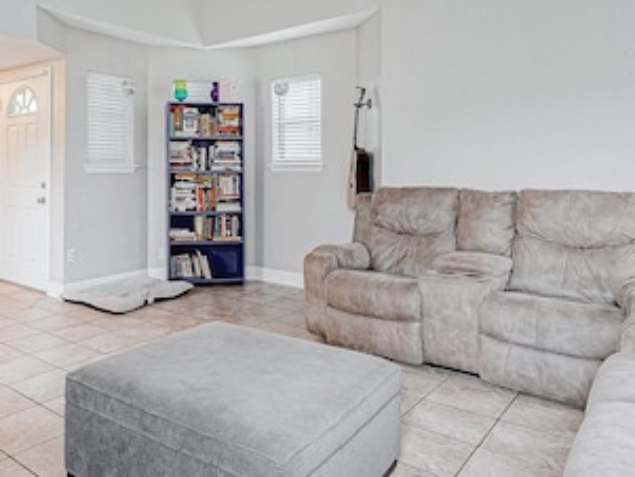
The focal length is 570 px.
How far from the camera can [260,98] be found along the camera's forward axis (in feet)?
19.3

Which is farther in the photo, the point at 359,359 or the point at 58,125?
the point at 58,125

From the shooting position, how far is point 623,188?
425cm

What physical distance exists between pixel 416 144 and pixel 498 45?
0.92 meters

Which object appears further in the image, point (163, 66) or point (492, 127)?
point (163, 66)

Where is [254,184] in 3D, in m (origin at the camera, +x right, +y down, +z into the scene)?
(-0.70, -0.58, 5.91)

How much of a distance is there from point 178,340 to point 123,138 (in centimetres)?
354

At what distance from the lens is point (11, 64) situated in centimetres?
480

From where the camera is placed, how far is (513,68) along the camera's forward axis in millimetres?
4407

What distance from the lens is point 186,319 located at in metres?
4.47

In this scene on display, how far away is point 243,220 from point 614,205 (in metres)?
3.10

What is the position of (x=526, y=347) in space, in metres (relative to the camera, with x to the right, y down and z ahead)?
(1.04, 0.54, 3.44)

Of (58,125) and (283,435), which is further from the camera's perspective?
(58,125)

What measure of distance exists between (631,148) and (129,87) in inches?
161

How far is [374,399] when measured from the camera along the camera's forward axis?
2.22 m

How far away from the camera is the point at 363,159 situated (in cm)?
511

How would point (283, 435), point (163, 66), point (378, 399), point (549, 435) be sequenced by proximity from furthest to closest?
point (163, 66) → point (549, 435) → point (378, 399) → point (283, 435)

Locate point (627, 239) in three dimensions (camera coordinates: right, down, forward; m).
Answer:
(1.67, -0.03, 3.71)

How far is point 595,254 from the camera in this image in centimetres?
373

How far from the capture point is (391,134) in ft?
15.9

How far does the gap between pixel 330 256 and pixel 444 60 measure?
6.05 feet

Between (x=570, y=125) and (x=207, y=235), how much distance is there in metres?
3.17

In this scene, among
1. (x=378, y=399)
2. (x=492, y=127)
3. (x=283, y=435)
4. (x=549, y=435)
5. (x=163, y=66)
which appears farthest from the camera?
(x=163, y=66)
